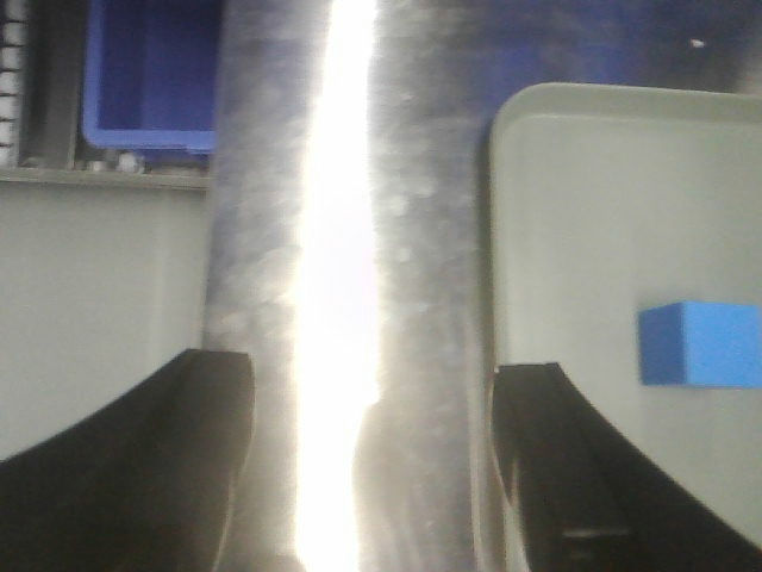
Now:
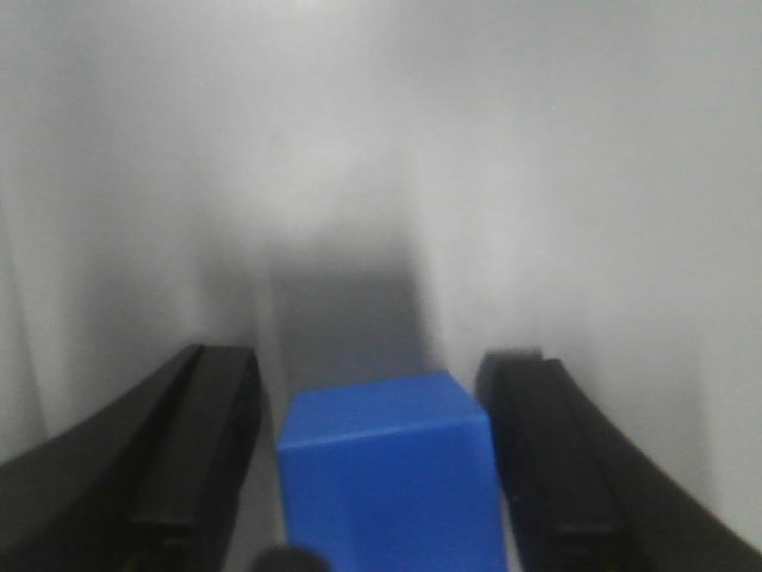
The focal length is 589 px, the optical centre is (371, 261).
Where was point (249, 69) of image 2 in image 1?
[635, 169]
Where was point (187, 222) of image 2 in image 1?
[602, 227]
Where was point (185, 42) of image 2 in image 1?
[609, 153]
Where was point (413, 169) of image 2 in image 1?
[705, 224]
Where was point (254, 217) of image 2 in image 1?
[632, 231]
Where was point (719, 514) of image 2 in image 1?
out of view
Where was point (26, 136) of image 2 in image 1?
[540, 178]
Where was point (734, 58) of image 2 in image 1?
out of view
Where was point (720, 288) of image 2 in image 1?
out of view
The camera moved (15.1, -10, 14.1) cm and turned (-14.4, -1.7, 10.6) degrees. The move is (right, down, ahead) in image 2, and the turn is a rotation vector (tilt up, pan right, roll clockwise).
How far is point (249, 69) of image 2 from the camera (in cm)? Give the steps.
Same point in image 1: (635, 169)
Lens distortion: small
Corrected for the turn = (635, 169) rotated by (14.4, 1.7, -10.6) degrees = (642, -50)
Shift in x = 642 - 249 = 393 px
Pixels from centre = 642 - 371 = 271 px
Depth = (focal length * move right - pixels from centre * move ahead) / shift = (589 * 15.1 - 271 * 14.1) / 393 = (8893.9 - 3821.1) / 393 = 5072.8 / 393 = 12.9 cm
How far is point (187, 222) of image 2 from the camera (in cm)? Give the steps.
Same point in image 1: (602, 227)
Lens distortion: small
Corrected for the turn = (602, 227) rotated by (14.4, 1.7, -10.6) degrees = (611, 25)
Shift in x = 611 - 187 = 424 px
Pixels from centre = 611 - 371 = 240 px
Depth = (focal length * move right - pixels from centre * move ahead) / shift = (589 * 15.1 - 240 * 14.1) / 424 = (8893.9 - 3384) / 424 = 5509.9 / 424 = 13.0 cm
